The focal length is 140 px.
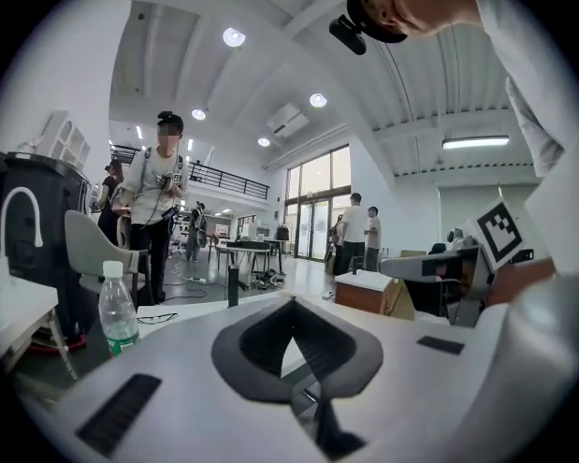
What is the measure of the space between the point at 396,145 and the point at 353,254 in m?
2.19

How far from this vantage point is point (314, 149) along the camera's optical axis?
515.9 centimetres

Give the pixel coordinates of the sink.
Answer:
(21, 307)

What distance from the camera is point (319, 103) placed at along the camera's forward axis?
3224 millimetres

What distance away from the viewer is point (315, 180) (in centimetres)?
546.7

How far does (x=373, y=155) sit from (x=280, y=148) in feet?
16.26

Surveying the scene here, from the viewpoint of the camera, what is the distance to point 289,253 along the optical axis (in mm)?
6070

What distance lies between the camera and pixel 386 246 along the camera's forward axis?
3.12 m

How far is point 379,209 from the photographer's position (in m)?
3.36

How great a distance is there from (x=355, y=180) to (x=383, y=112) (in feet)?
8.71

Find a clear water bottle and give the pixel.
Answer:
[117, 311]

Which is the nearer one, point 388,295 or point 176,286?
point 388,295

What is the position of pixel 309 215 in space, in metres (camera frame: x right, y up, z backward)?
(0.773, 0.629, -5.514)

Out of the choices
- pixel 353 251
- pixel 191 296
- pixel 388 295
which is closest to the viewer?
pixel 388 295

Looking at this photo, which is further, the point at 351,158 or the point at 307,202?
the point at 307,202

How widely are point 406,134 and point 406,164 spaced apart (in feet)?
4.47

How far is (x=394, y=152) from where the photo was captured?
219.9 centimetres

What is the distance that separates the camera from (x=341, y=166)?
15.180ft

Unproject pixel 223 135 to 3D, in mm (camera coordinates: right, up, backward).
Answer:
(-2971, 4301, -5276)
